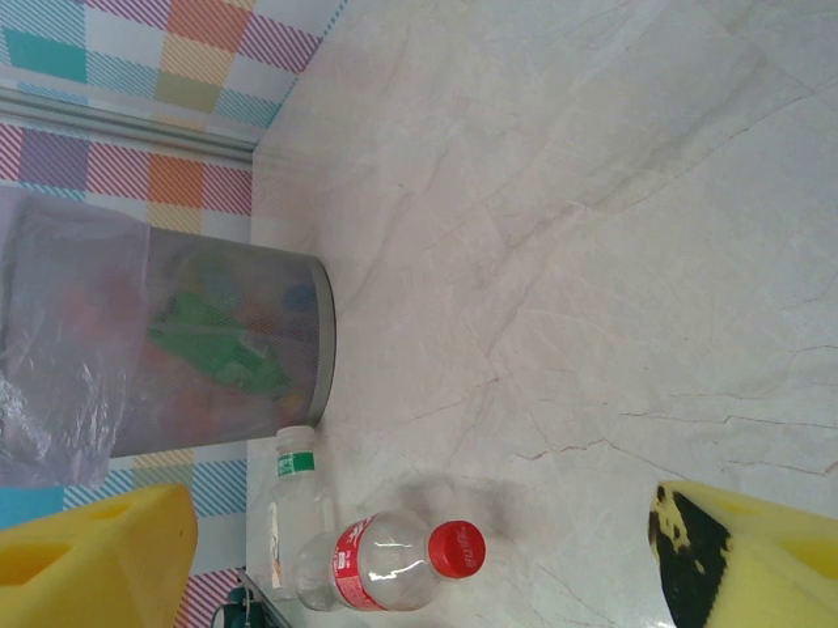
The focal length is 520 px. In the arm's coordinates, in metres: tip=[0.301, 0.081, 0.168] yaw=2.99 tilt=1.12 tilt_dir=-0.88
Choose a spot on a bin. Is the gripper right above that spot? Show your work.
Bin: at (224, 353)
Spot straight below the gripper: (804, 456)
Offset right in the picture ≈ -0.415 m
Offset up in the picture ≈ 0.070 m
Picture right, in the arm's axes = (cos(yaw), sin(yaw)) = (cos(2.99), sin(2.99)) = (-0.989, 0.151)
Picture up, in the arm's axes = (-sin(yaw), cos(yaw)) = (-0.151, -0.989)
Move = offset right · picture right + offset up · picture up = -0.415 · (-0.989, 0.151) + 0.070 · (-0.151, -0.989) = (0.400, -0.132) m
Goal = tip + move = (0.301, 0.081) + (0.400, -0.132) = (0.701, -0.051) m
Length of the move = √(0.400² + (-0.132)²) = 0.421 m
Lined up (within 0.02 m)? 0.421 ≥ 0.02, so no
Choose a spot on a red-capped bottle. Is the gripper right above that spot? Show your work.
Red-capped bottle: at (380, 565)
Spot straight below the gripper: (804, 456)
Offset right in the picture ≈ -0.221 m
Offset up in the picture ≈ -0.079 m
Picture right, in the arm's axes = (cos(yaw), sin(yaw)) = (cos(2.99), sin(2.99)) = (-0.989, 0.151)
Picture up, in the arm's axes = (-sin(yaw), cos(yaw)) = (-0.151, -0.989)
Move = offset right · picture right + offset up · picture up = -0.221 · (-0.989, 0.151) + (-0.079) · (-0.151, -0.989) = (0.230, 0.045) m
Goal = tip + move = (0.301, 0.081) + (0.230, 0.045) = (0.531, 0.126) m
Length of the move = √(0.230² + 0.045²) = 0.234 m
Lined up (within 0.02 m)? 0.234 ≥ 0.02, so no
